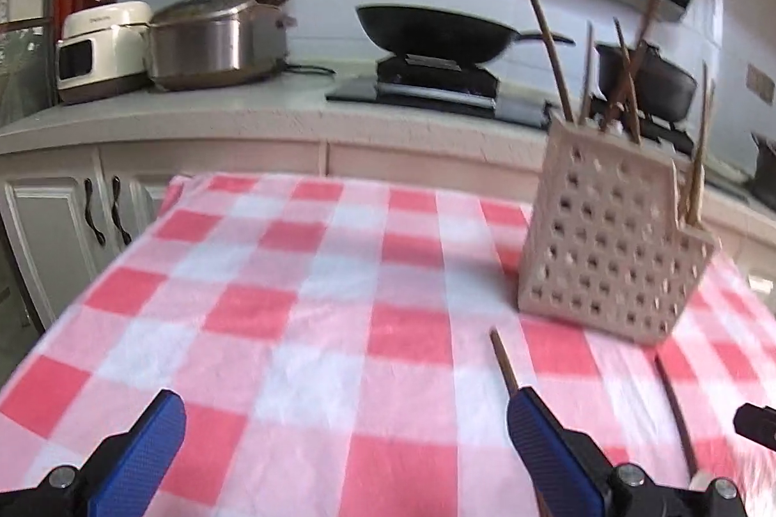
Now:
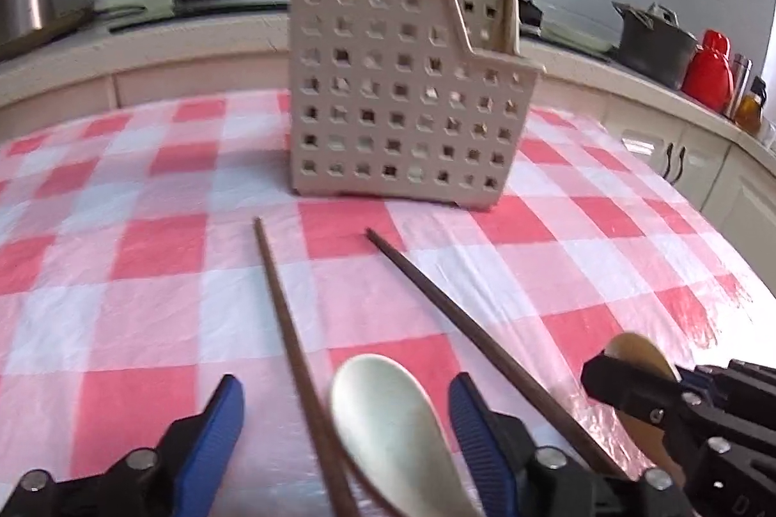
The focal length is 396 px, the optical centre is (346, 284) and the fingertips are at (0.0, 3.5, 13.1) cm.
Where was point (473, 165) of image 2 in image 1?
[654, 313]
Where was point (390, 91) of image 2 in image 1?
[613, 247]
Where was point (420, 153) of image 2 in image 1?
[621, 298]
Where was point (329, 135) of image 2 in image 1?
[559, 272]
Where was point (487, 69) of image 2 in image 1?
[683, 240]
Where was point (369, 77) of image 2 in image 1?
[601, 232]
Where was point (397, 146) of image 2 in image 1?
[606, 290]
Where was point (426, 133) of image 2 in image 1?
[628, 284]
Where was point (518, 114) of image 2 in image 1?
[696, 278]
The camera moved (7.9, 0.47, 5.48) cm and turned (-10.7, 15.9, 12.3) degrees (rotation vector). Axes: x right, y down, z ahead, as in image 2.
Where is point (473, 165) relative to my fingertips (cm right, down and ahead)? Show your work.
Match in image 1: (654, 313)
Lens distortion: too large to triangulate
Estimated depth ~ 23.3 cm
Right of the camera ~ 8.0 cm
Down from the camera ~ -7.5 cm
Offset = (right, down, depth) - fingertips = (8.0, -7.5, 23.3) - (0.0, 3.5, 13.1) = (8.0, -11.0, 10.2) cm
Between the fingers? no
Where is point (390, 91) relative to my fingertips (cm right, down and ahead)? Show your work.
Match in image 1: (613, 247)
Lens distortion: too large to triangulate
Estimated depth ~ 20.1 cm
Right of the camera ~ 2.4 cm
Down from the camera ~ -10.7 cm
Offset = (right, down, depth) - fingertips = (2.4, -10.7, 20.1) - (0.0, 3.5, 13.1) = (2.4, -14.2, 7.0) cm
Between the fingers? no
